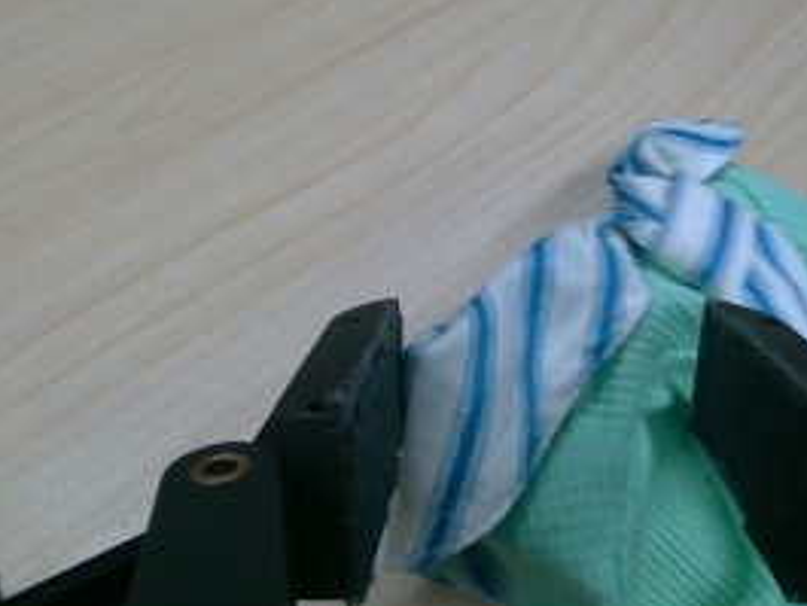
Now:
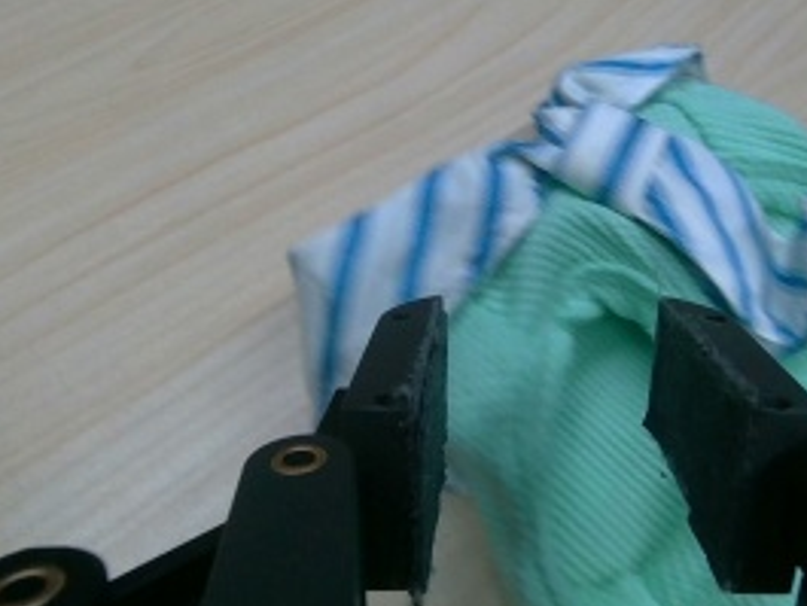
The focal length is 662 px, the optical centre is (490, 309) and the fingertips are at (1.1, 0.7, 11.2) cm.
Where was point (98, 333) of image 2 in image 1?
[93, 433]
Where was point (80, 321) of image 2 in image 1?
[73, 419]
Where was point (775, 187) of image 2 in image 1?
out of view
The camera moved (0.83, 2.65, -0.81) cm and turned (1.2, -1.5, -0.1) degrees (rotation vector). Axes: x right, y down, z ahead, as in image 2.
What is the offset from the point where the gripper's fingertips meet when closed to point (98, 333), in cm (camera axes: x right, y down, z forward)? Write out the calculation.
Match in image 1: (93, 433)
Lens distortion: small
Without the rotation = (93, 433) rotated by (-1.2, 1.5, 0.1) degrees = (114, 445)
Shift in y = 445 - 333 = 112 px
Pixels from centre = 445 - 309 = 136 px
Depth = (focal length * move down - pixels from centre * move ahead) / shift = (662 * 2.65 - 136 * (-0.81)) / 112 = (1754.3 - (-110.16)) / 112 = 1864.46 / 112 = 16.6 cm
Right of the camera = (x - centre x) * depth / focal length = (98 - 490) * 16.6 / 662 = -9.8 cm
Down from the camera = (y - centre y) * depth / focal length = (333 - 309) * 16.6 / 662 = 0.6 cm
Offset = (right, down, depth) - fingertips = (-9.8, 0.6, 16.6) - (1.1, 0.7, 11.2) = (-10.9, -0.1, 5.4) cm
If I closed now, would that point be between the fingertips? no
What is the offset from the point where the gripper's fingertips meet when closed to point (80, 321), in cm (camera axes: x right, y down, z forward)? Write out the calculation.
Match in image 1: (73, 419)
Lens distortion: small
Without the rotation = (73, 419) rotated by (-1.2, 1.5, 0.1) degrees = (95, 431)
Shift in y = 431 - 321 = 110 px
Pixels from centre = 431 - 309 = 122 px
Depth = (focal length * move down - pixels from centre * move ahead) / shift = (662 * 2.65 - 122 * (-0.81)) / 110 = (1754.3 - (-98.82)) / 110 = 1853.12 / 110 = 16.8 cm
Right of the camera = (x - centre x) * depth / focal length = (80 - 490) * 16.8 / 662 = -10.4 cm
Down from the camera = (y - centre y) * depth / focal length = (321 - 309) * 16.8 / 662 = 0.3 cm
Offset = (right, down, depth) - fingertips = (-10.4, 0.3, 16.8) - (1.1, 0.7, 11.2) = (-11.5, -0.4, 5.6) cm
If I closed now, would that point be between the fingertips? no
